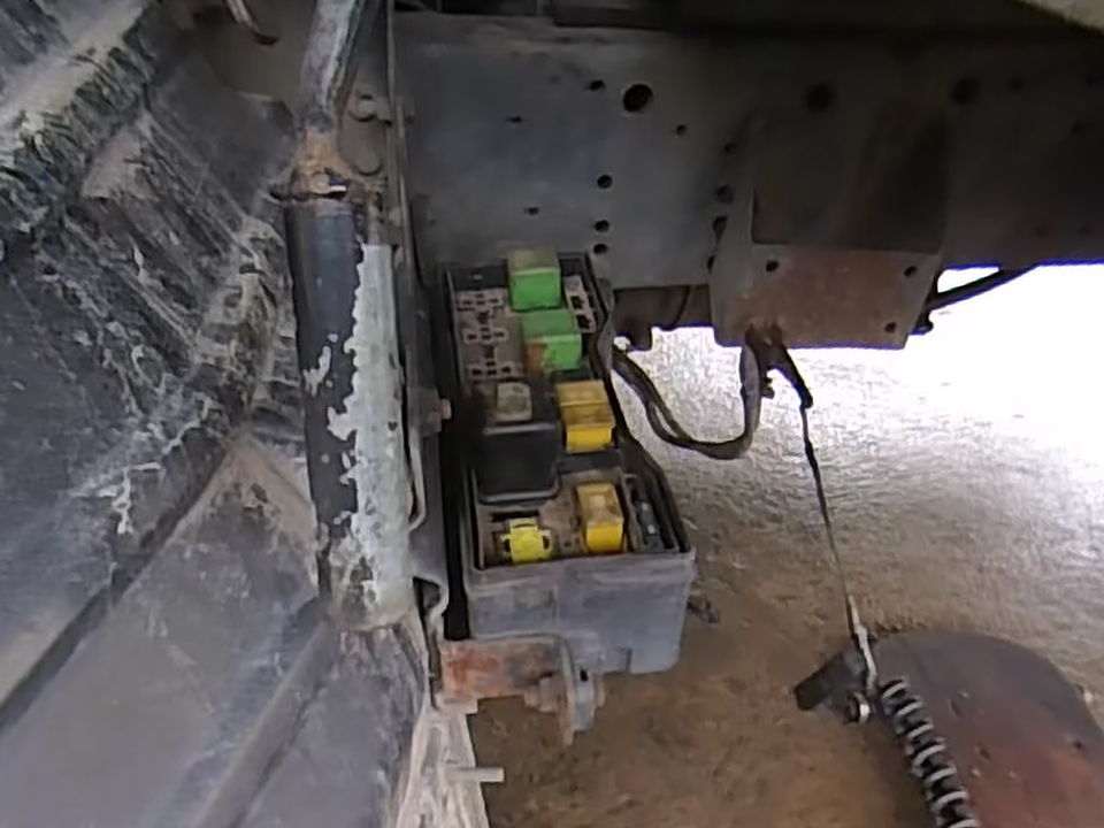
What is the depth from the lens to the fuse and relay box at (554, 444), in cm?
43.1
